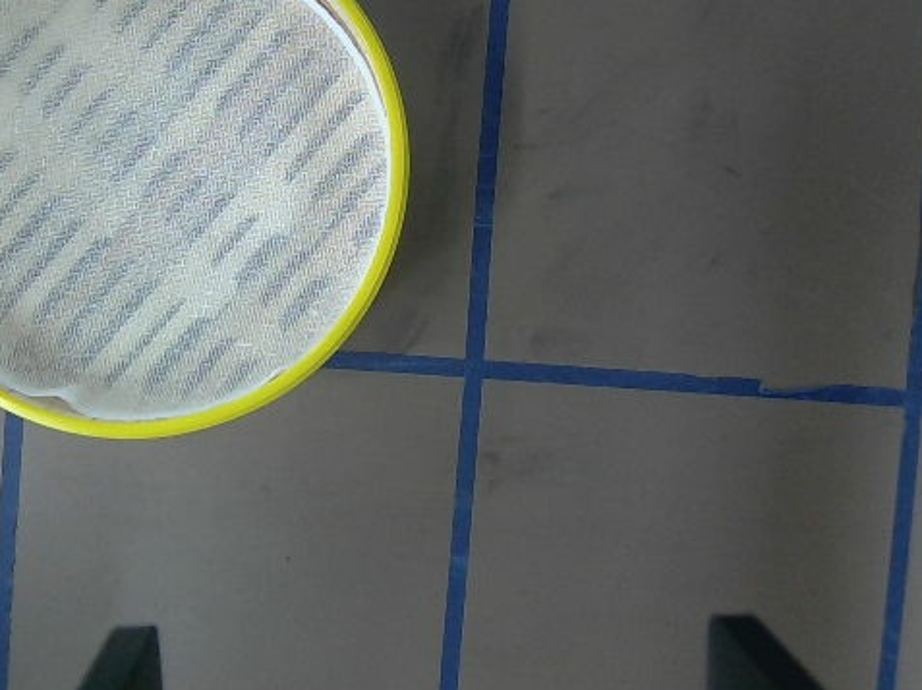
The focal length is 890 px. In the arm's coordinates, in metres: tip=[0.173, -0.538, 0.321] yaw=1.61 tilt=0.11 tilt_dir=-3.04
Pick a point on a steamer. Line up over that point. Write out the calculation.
Steamer: at (395, 215)
Where the gripper would land: (389, 428)
Error right in the image ≈ 0.002 m
Error up in the image ≈ 0.102 m
Image right, in the arm's axes = (cos(yaw), sin(yaw)) = (cos(1.61), sin(1.61)) = (-0.039, 0.999)
Image up, in the arm's axes = (-sin(yaw), cos(yaw)) = (-0.999, -0.039)
Move = error right × image right + error up × image up = 0.002 × (-0.039, 0.999) + 0.102 × (-0.999, -0.039) = (-0.102, -0.002) m
Goal = tip + move = (0.173, -0.538) + (-0.102, -0.002) = (0.071, -0.540) m
Distance to move = √((-0.102)² + (-0.002)²) = 0.102 m
Lined up before moving (within 0.02 m)? 0.102 ≥ 0.02, so no
